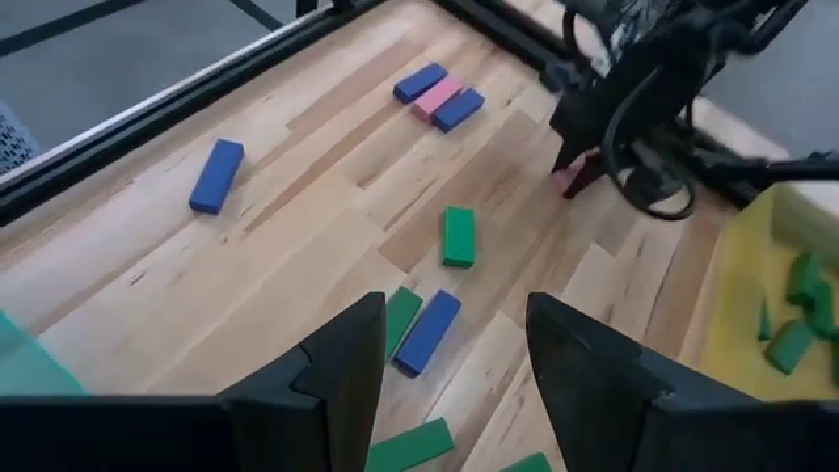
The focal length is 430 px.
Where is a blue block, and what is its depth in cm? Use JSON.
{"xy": [223, 163], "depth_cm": 39.6}
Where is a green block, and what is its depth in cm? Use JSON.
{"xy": [459, 216], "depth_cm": 43.0}
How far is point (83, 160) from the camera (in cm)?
36.5
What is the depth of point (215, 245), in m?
0.372
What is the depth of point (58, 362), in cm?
30.5
